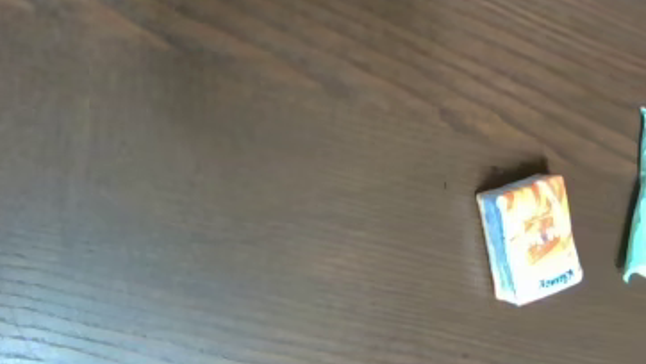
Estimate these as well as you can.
What distance separates the point at (159, 191) from the camera? [mm]
=> 323 mm
What's the distance from my viewpoint to the point at (637, 136)? [mm]
=> 426 mm
Does the point at (6, 190) fall at a range of less than 130 mm from the camera?
=> No
